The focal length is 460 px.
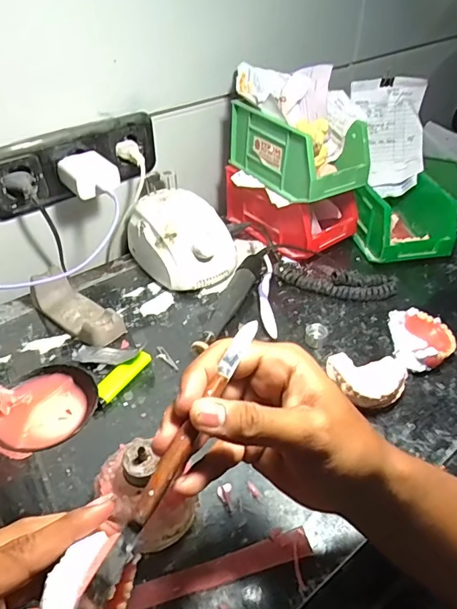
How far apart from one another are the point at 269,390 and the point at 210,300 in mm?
303

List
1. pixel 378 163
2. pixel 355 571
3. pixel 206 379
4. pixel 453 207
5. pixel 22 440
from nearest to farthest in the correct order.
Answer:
pixel 206 379 < pixel 22 440 < pixel 355 571 < pixel 453 207 < pixel 378 163

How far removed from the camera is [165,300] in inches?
22.45

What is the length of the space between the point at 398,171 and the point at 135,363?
1.500 feet

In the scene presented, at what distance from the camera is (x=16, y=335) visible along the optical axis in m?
0.522

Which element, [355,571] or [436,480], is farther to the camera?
[355,571]

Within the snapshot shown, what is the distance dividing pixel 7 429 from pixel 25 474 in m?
0.107

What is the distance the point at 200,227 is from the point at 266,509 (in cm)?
33.5

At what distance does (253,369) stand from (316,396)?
4.0 centimetres

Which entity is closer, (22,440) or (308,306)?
(22,440)

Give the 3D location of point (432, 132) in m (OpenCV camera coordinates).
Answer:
(0.400, -0.336, 0.909)

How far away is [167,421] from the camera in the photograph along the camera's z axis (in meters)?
0.253

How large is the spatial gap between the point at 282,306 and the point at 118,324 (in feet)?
0.634

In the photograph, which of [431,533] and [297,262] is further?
[297,262]

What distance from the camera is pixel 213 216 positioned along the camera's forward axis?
599 mm

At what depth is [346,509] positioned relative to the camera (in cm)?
29.0

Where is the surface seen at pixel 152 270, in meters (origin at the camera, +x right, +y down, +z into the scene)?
(-0.097, -0.044, 0.594)

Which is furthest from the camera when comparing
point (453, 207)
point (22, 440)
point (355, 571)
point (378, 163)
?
point (378, 163)

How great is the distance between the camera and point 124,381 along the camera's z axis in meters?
0.461

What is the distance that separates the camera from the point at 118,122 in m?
0.561

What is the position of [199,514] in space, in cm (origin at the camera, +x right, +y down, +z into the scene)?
(-2.3, 16.6, 36.7)

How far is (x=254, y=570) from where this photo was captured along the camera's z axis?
334 mm

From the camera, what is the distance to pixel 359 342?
512 mm
